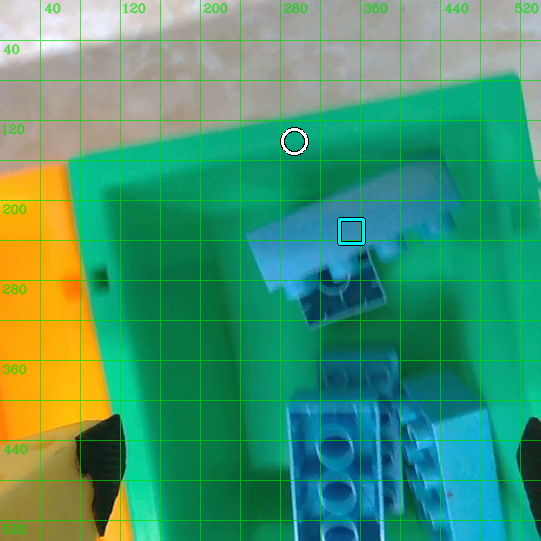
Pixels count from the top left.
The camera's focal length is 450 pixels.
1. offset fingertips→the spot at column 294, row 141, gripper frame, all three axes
0.6 centimeters left, 5.4 centimeters up and 4.9 centimeters forward to get there.
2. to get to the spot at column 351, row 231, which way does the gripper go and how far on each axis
Travel 1.0 centimeters right, 2.6 centimeters up and 5.9 centimeters forward.
